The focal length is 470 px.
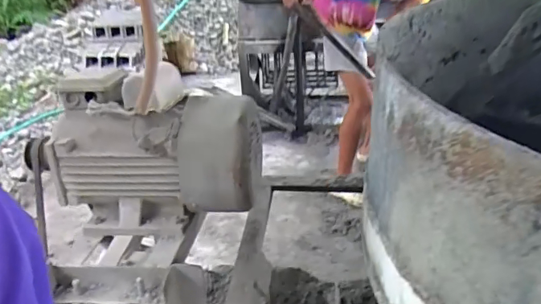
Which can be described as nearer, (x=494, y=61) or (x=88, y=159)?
(x=88, y=159)

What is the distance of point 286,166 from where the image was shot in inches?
116.67

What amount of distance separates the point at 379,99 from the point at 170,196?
1.555ft

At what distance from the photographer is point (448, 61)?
1526 mm

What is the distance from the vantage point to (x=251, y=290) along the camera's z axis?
115.9cm

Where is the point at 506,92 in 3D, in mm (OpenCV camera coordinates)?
(661, -168, 1290)

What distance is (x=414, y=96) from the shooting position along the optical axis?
73.6 centimetres

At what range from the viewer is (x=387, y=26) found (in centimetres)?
118.1

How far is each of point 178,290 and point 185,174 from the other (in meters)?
0.228

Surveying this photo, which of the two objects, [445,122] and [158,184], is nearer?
[445,122]

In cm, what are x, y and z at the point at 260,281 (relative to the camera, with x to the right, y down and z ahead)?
(-2.6, 32.7, 118.0)

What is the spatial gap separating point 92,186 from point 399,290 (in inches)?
26.43

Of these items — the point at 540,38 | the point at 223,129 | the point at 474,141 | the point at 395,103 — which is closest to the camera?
the point at 474,141

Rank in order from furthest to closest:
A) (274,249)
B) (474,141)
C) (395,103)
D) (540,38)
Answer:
(274,249) → (540,38) → (395,103) → (474,141)

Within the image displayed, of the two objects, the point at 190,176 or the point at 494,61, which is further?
the point at 494,61

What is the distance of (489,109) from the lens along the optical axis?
4.354ft

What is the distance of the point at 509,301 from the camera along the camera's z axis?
63.4 cm

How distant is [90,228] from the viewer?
1.028 metres

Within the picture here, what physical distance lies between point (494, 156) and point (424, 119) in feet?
0.457

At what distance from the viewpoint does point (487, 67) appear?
1225 mm

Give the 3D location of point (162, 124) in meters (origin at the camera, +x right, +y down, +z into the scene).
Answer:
(-0.215, -0.055, 0.949)

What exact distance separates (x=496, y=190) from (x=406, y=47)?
0.777 metres

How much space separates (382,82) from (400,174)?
17.2cm
